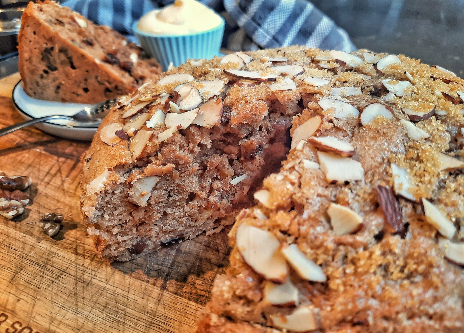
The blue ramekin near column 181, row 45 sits 0.318 metres from the camera.
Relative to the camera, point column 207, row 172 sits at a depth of 0.213 metres.
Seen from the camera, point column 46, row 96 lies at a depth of 0.296 metres.
